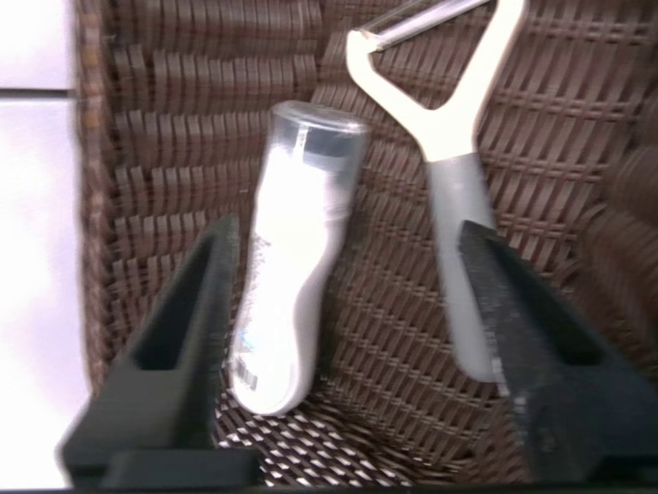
* **deeper object, the spot at pixel (613, 461) vs the spot at pixel (14, 266):** the spot at pixel (14, 266)
* **more remote of the spot at pixel (614, 269) and the spot at pixel (272, 167):** the spot at pixel (272, 167)
* **closest between the spot at pixel (90, 130) and the spot at pixel (33, 343):** the spot at pixel (90, 130)
* **distance from camera to the spot at pixel (413, 260):** 7.6 inches
